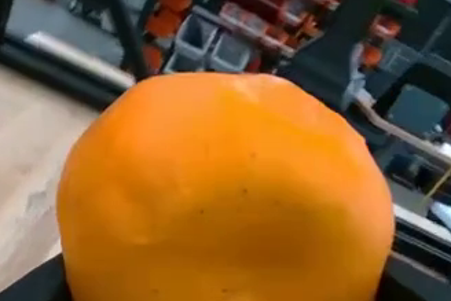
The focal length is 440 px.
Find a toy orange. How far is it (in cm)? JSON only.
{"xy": [227, 206], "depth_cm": 7.0}
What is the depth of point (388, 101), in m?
1.996
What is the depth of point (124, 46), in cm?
51.4
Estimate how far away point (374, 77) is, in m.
2.163
